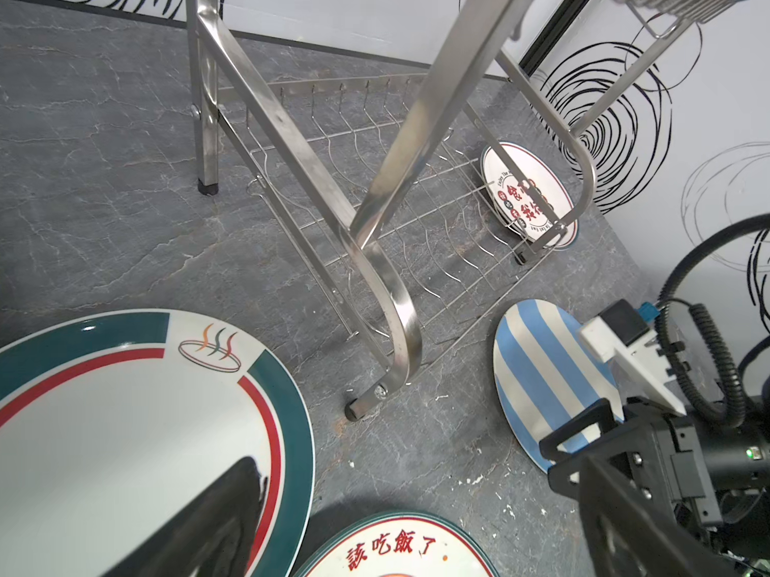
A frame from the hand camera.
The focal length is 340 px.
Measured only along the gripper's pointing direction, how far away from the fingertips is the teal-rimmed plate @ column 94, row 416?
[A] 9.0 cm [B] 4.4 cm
A
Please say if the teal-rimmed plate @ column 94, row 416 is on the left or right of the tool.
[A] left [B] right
A
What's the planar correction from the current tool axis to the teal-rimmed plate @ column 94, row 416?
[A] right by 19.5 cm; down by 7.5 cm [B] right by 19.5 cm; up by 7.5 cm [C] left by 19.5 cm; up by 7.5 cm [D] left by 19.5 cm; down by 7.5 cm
D
